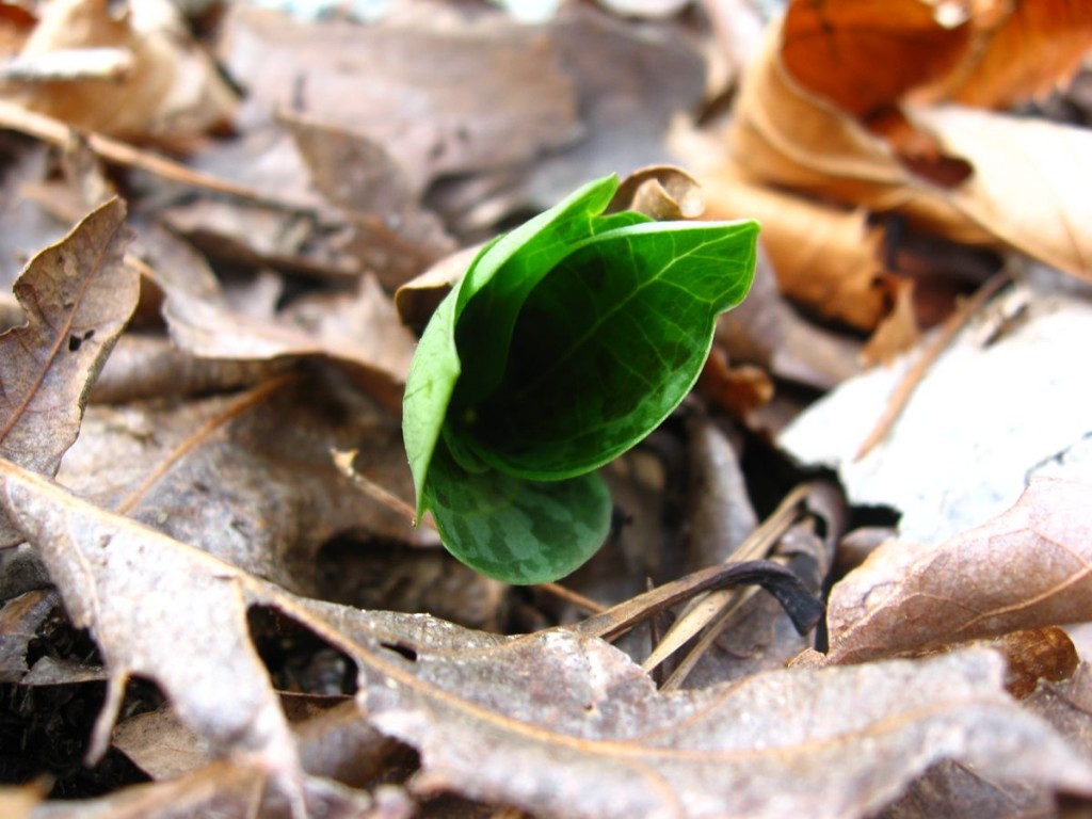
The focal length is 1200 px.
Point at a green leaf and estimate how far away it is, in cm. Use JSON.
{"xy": [560, 373], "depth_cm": 13.5}
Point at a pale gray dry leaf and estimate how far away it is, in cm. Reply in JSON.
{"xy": [247, 471], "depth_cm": 13.9}
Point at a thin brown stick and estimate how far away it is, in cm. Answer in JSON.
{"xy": [927, 362], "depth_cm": 15.8}
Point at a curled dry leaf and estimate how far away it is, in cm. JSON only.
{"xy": [812, 249], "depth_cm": 17.6}
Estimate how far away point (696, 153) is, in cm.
20.0
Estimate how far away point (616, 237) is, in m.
0.119
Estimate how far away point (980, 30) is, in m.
0.177
